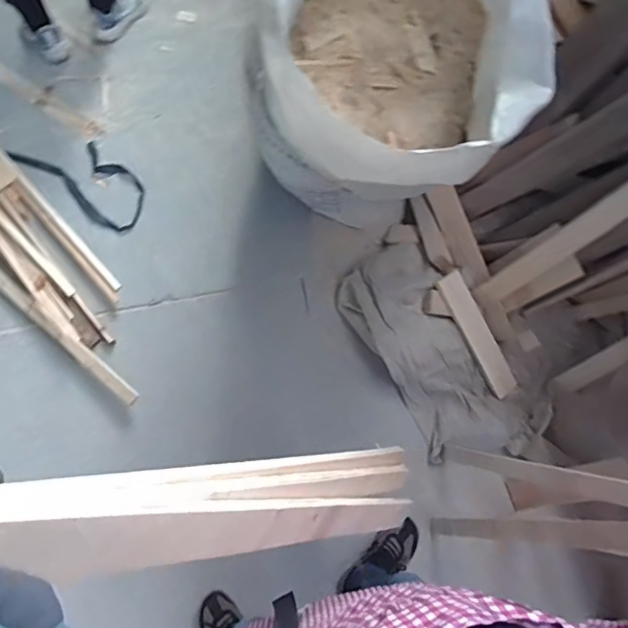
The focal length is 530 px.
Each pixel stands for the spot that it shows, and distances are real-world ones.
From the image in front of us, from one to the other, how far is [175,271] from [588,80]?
1096 mm

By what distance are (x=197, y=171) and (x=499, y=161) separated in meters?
0.831

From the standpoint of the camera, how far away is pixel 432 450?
1.323 meters

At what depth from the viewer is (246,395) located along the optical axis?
1411mm

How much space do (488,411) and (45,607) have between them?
3.836ft

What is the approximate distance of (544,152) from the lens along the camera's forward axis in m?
1.275

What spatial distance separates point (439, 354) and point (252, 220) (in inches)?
24.47

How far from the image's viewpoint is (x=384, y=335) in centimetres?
130.0

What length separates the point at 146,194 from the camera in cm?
154.6

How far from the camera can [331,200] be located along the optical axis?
1420 millimetres

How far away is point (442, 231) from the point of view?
55.57 inches

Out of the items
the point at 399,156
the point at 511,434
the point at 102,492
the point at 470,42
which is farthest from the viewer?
the point at 511,434

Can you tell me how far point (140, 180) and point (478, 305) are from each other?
40.11 inches

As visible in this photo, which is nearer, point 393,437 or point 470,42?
point 470,42

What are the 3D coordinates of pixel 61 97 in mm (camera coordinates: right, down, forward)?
(-769, -660, 1631)

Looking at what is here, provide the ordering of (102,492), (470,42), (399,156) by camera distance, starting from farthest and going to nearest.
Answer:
1. (470,42)
2. (399,156)
3. (102,492)

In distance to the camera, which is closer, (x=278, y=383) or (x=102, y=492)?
(x=102, y=492)

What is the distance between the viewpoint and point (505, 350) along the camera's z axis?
140.5 centimetres

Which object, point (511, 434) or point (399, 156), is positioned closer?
point (399, 156)

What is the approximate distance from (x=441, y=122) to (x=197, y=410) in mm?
910

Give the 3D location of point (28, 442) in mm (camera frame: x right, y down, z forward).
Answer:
(-698, 313, 1307)

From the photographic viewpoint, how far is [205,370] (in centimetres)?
141.1

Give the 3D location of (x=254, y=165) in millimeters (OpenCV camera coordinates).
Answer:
(-167, -421, 1511)
